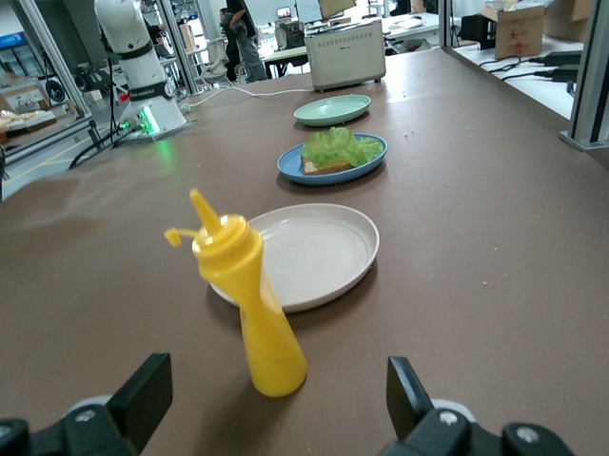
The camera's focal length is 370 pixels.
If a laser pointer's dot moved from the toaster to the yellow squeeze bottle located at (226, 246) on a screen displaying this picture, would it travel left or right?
left
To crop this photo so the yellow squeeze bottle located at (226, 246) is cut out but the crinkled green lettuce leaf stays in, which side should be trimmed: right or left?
left
